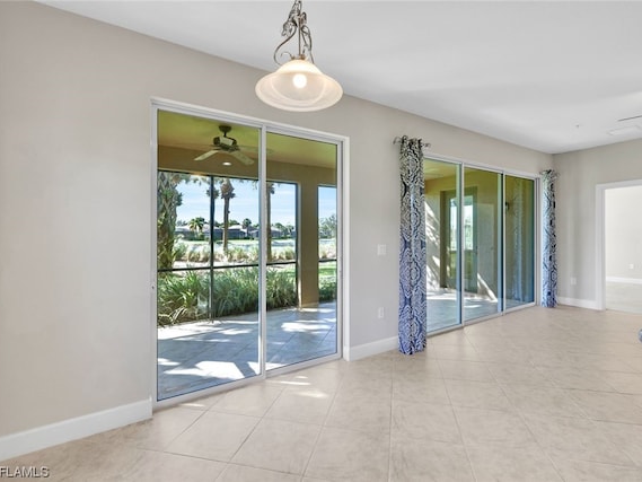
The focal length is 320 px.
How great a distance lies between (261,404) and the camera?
260cm

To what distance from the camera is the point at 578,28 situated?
87.4 inches

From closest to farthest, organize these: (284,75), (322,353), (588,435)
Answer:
(284,75), (588,435), (322,353)

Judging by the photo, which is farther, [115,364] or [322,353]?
[322,353]

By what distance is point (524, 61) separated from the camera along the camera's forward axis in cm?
267

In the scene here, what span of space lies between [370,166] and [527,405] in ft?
8.75

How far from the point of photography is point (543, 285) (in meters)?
5.68

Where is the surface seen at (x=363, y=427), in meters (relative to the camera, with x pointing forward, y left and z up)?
(2.25, -0.31, -1.32)

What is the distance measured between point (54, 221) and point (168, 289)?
0.92 metres

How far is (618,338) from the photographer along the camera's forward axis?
12.9 feet

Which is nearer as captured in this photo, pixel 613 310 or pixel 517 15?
pixel 517 15

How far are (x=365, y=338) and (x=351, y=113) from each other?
249cm

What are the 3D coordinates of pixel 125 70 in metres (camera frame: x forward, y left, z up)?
(2.38, 1.41, 1.23)

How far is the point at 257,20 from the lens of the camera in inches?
89.0

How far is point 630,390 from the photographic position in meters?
2.64

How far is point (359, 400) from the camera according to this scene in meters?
2.63

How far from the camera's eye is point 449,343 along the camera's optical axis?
3926 millimetres

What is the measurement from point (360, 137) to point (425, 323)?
2315mm

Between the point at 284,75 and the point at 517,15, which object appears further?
the point at 517,15

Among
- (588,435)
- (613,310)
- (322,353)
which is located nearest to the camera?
(588,435)

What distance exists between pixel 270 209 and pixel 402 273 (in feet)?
5.53

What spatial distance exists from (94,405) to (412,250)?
3140mm

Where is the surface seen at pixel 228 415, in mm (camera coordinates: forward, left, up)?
(2454, 697, -1330)
